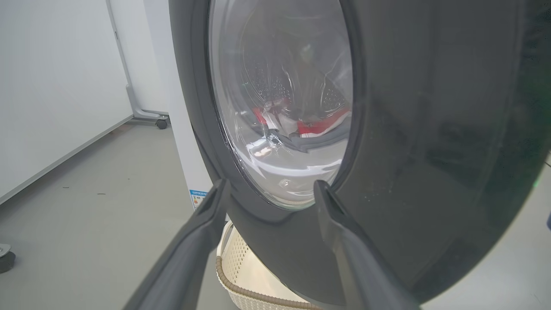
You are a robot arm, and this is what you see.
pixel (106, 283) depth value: 19 inches
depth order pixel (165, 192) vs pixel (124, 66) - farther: pixel (124, 66)
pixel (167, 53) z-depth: 14 inches
